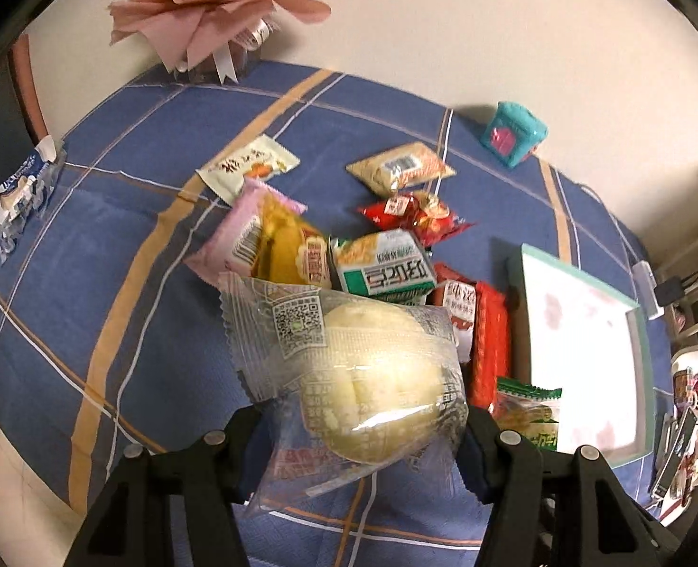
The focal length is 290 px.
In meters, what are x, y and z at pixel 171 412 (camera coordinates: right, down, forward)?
(-0.127, 0.088, 0.164)

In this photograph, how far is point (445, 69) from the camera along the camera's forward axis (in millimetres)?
380

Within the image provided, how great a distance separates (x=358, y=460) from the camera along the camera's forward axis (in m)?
0.08

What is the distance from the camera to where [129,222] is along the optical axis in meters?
0.23

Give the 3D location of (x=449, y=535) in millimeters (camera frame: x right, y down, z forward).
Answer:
(76, 191, 151)

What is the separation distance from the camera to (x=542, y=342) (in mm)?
245

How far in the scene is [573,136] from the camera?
37.2cm

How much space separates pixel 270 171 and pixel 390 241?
0.482 ft

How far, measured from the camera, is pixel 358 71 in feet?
1.40

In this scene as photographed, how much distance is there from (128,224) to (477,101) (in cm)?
54.6

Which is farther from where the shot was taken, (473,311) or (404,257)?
(473,311)

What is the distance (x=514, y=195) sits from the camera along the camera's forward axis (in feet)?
1.14

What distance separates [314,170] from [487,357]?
0.24 metres

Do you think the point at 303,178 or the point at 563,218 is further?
the point at 563,218

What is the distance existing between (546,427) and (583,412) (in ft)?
0.63

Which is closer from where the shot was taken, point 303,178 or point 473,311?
point 473,311

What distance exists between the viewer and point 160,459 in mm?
62

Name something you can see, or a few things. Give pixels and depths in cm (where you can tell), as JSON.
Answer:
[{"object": "green-white packet", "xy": [384, 270], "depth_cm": 19.2}, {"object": "blue-white wrapper", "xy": [18, 193]}, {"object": "clear-wrapped pale bun", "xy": [370, 374]}]
